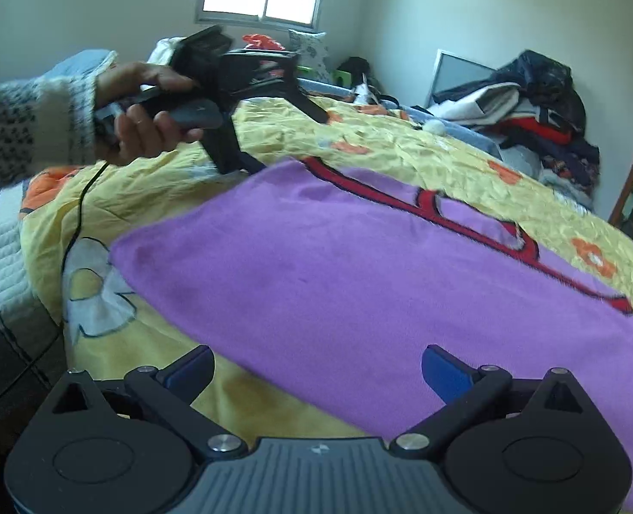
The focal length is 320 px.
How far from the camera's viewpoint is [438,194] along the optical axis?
1.239ft

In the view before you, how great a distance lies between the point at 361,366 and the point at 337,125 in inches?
21.29

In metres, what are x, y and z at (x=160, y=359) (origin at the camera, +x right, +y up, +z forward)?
(-0.084, -0.054, 0.151)

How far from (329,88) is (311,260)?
1.26 meters

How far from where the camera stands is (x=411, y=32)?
7.425ft

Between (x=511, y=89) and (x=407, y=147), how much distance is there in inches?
63.59

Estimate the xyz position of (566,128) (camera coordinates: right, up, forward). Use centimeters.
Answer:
(147.7, 79.2, 136.3)

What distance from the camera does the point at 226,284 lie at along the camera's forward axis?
19.9 centimetres

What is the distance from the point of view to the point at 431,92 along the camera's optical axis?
233.6cm

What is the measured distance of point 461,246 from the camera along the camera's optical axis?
291 mm

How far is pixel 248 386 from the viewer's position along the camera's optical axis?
5.93 inches

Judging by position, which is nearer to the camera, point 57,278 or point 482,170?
point 57,278

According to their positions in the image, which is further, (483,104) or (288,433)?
(483,104)

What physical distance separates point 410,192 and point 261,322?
0.27 meters

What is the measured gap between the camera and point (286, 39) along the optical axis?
84.26 inches

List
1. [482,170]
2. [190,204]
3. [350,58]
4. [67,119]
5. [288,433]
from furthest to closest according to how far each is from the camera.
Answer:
[350,58], [482,170], [190,204], [67,119], [288,433]

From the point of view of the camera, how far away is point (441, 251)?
0.28 meters

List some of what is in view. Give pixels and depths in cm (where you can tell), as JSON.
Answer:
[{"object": "yellow flowered bedsheet", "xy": [452, 166], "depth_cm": 52.9}, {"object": "quilted blanket", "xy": [6, 252]}, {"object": "purple knitted garment", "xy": [358, 278], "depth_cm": 23.1}, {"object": "black cable", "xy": [80, 209]}]
